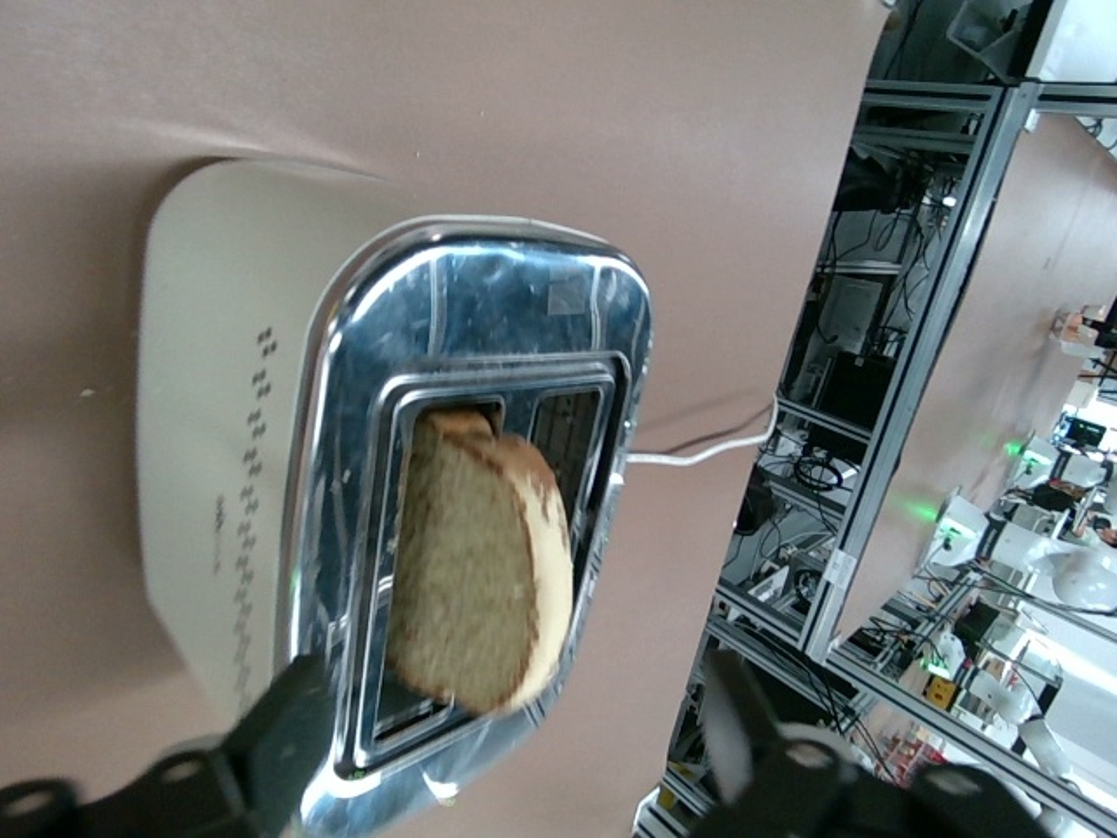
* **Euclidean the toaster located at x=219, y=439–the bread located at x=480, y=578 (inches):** 4.0
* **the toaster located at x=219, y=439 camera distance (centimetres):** 22.9
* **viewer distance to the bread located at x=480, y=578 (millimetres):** 216
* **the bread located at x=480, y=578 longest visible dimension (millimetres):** 102
